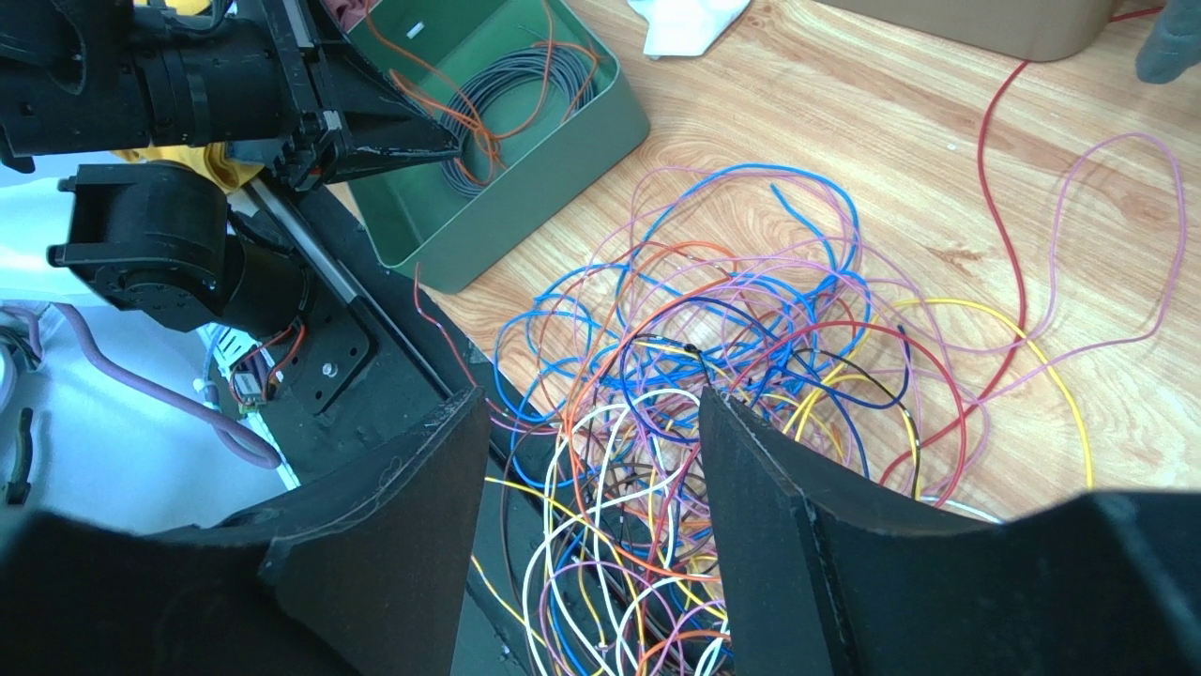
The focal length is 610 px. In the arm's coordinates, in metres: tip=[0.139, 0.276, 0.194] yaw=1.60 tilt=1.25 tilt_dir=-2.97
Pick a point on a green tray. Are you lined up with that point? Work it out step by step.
Green tray: pixel (444, 231)
Where the gripper would land if it went straight down: (735, 477)
Gap right in the image ≈ -0.149 m
Gap up in the image ≈ 0.144 m
Image right, in the arm's axes = (cos(yaw), sin(yaw)) = (cos(1.60), sin(1.60)) = (-0.029, 1.000)
Image up, in the arm's axes = (-sin(yaw), cos(yaw)) = (-1.000, -0.029)
Move = gap right × image right + gap up × image up = -0.149 × (-0.029, 1.000) + 0.144 × (-1.000, -0.029) = (-0.140, -0.153) m
New position = tip + move = (0.139, 0.276) + (-0.140, -0.153) = (-0.001, 0.123) m
Distance to move = √((-0.140)² + (-0.153)²) = 0.207 m
Lined up (within 0.02 m)? 0.207 ≥ 0.02, so no
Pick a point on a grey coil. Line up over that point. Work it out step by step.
Grey coil: pixel (519, 67)
Where the gripper would land if it went straight down: (735, 477)
Gap right in the image ≈ -0.130 m
Gap up in the image ≈ 0.298 m
Image right, in the arm's axes = (cos(yaw), sin(yaw)) = (cos(1.60), sin(1.60)) = (-0.029, 1.000)
Image up, in the arm's axes = (-sin(yaw), cos(yaw)) = (-1.000, -0.029)
Move = gap right × image right + gap up × image up = -0.130 × (-0.029, 1.000) + 0.298 × (-1.000, -0.029) = (-0.294, -0.139) m
New position = tip + move = (0.139, 0.276) + (-0.294, -0.139) = (-0.155, 0.137) m
Distance to move = √((-0.294)² + (-0.139)²) = 0.325 m
Lined up before the move (within 0.02 m)? 0.325 ≥ 0.02, so no
